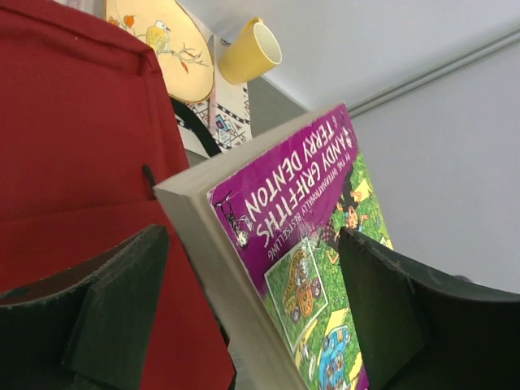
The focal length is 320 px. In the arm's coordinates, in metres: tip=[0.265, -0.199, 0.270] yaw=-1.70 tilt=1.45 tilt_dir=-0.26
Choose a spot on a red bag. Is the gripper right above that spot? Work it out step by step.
Red bag: at (87, 115)
Spot straight below the gripper: (253, 235)
Gap right in the image ≈ -0.041 m
Gap up in the image ≈ 0.158 m
Image right, in the arm's axes = (cos(yaw), sin(yaw)) = (cos(-1.70), sin(-1.70)) = (-0.129, -0.992)
Image up, in the arm's axes = (-sin(yaw), cos(yaw)) = (0.992, -0.129)
Move = gap right × image right + gap up × image up = -0.041 × (-0.129, -0.992) + 0.158 × (0.992, -0.129) = (0.162, 0.020) m
New position = tip + move = (0.265, -0.199) + (0.162, 0.020) = (0.427, -0.179) m
Distance to move = √(0.162² + 0.020²) = 0.163 m
Lined up (within 0.02 m)? 0.163 ≥ 0.02, so no
